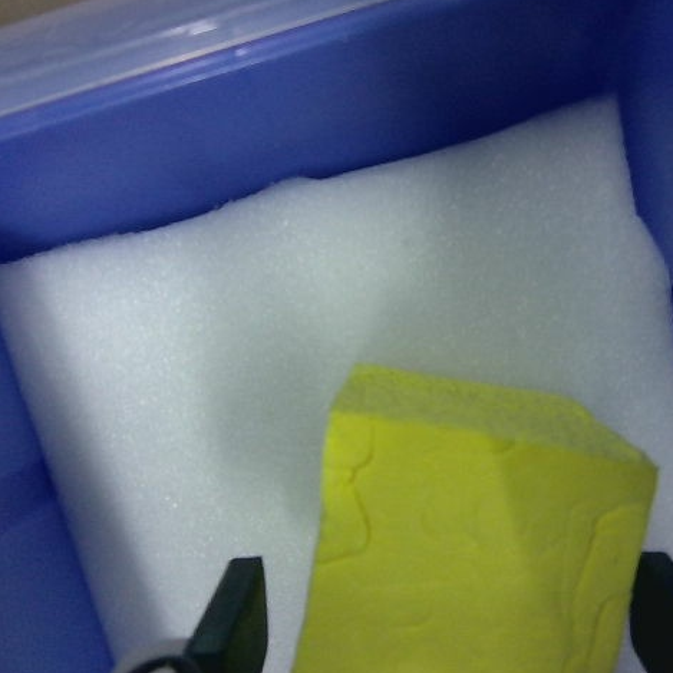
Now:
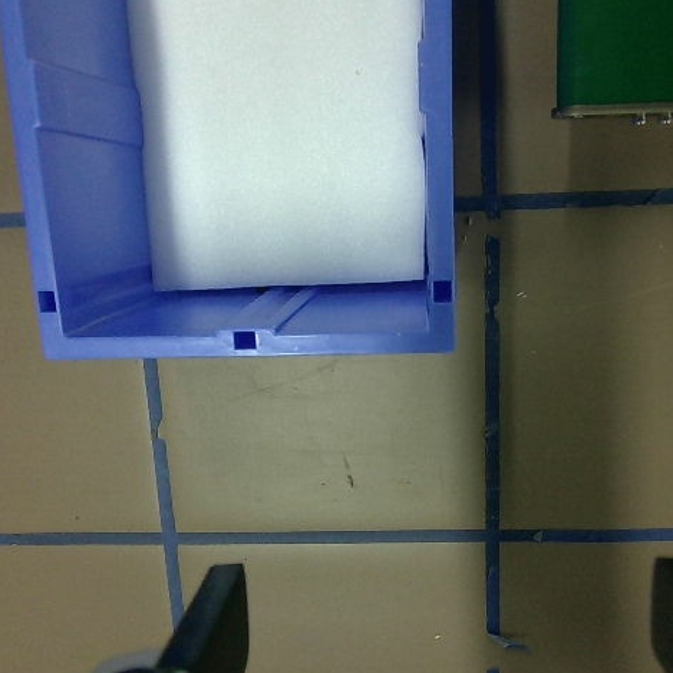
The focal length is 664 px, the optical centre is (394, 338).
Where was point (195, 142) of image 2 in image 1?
out of view
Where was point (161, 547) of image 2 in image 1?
out of view
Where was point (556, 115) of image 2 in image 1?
out of view
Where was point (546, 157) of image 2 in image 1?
out of view
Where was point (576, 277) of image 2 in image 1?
out of view
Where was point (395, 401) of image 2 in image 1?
out of view
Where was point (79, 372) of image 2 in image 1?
out of view
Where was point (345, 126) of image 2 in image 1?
out of view
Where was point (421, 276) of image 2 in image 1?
out of view
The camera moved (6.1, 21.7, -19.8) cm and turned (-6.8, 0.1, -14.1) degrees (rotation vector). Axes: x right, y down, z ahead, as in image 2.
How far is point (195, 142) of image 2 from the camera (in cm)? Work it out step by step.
Match in image 1: out of view, so can't triangulate
Estimated depth ≈ 40.1 cm
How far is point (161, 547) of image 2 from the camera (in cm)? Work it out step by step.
Match in image 1: out of view, so can't triangulate
Estimated depth ≈ 50.1 cm
